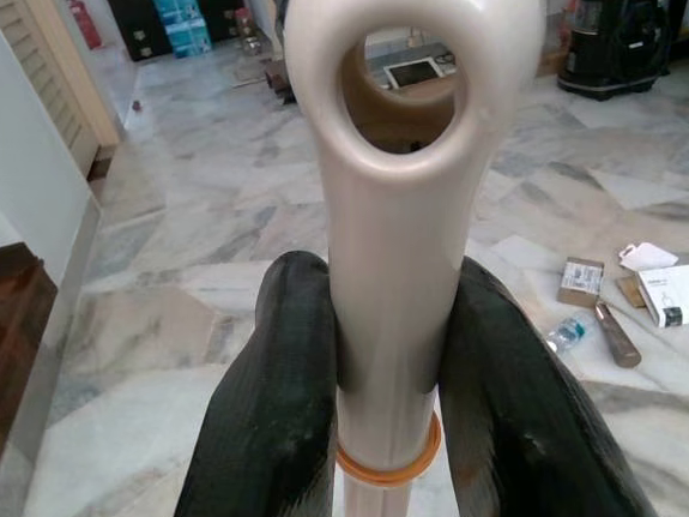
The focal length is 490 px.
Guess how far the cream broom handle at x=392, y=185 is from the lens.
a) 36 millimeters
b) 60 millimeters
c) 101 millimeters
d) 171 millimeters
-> b
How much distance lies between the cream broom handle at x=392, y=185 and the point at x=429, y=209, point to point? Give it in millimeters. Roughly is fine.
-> 6 millimeters
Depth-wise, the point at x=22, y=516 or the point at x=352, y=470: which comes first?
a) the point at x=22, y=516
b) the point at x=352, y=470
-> b
